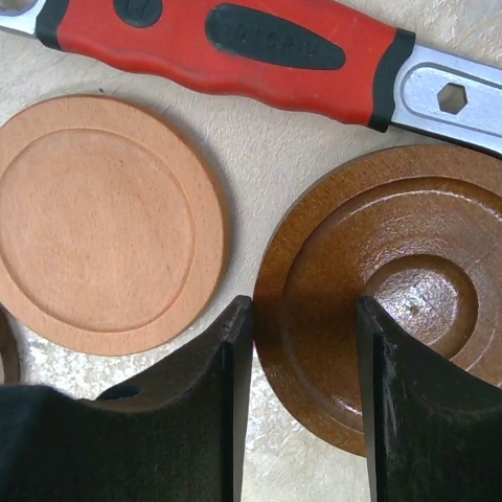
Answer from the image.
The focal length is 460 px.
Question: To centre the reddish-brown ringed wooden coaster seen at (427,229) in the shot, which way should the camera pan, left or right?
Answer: right

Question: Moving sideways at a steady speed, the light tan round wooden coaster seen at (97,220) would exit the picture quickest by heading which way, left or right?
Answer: left

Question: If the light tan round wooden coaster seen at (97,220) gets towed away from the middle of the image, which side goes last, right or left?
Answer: right

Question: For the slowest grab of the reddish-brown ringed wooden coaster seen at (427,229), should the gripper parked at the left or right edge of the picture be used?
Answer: left

